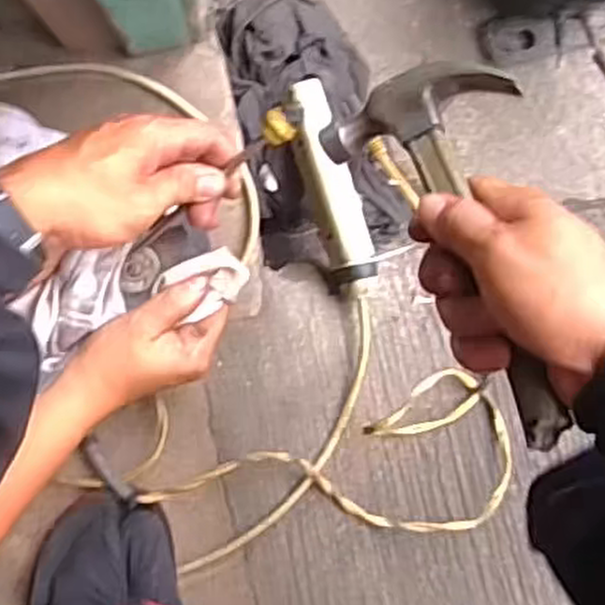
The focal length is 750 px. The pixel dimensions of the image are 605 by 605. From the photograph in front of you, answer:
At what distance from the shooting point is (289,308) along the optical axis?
60.6 cm

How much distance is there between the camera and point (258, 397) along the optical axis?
593 millimetres

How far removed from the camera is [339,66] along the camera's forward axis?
25.48 inches

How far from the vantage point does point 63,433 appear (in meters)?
0.475

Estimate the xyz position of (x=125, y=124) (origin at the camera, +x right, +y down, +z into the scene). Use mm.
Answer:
(-101, -102, 410)

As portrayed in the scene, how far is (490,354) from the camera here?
1.197ft

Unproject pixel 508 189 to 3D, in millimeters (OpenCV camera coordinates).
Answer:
(99, -57, 371)

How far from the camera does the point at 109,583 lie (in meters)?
0.547

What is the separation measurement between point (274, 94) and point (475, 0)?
0.207 metres

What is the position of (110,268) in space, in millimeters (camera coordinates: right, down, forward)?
(-126, -24, 481)

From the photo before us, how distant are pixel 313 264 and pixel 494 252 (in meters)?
0.324

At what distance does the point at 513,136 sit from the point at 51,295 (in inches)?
17.42

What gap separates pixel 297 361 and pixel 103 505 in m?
0.179

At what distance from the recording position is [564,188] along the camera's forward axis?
70.7 cm

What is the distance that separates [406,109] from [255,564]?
1.218 ft

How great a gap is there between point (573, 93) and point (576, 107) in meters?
0.013

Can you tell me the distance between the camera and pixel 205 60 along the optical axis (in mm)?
571

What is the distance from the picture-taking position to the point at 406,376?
2.101ft
